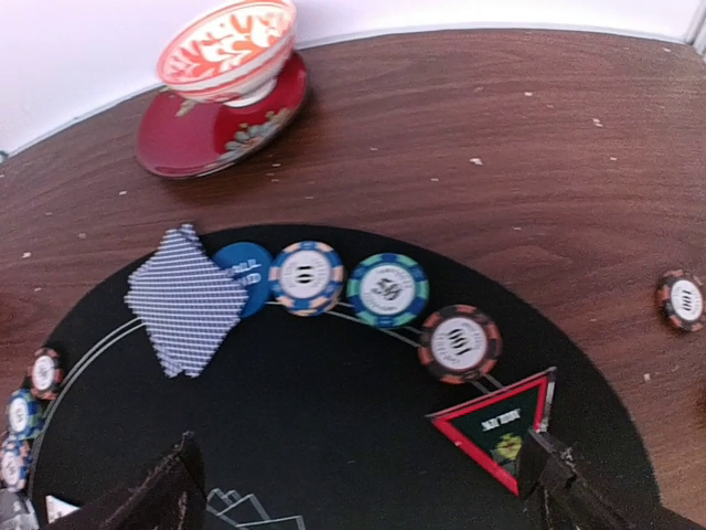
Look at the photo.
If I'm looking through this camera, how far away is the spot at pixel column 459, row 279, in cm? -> 20.0
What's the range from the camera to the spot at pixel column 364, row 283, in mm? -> 193
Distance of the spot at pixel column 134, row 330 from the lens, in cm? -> 21.6
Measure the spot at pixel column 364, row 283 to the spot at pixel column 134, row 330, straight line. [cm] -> 15.8
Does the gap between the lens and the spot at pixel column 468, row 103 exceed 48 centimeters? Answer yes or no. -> no
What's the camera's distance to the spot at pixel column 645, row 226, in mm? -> 197
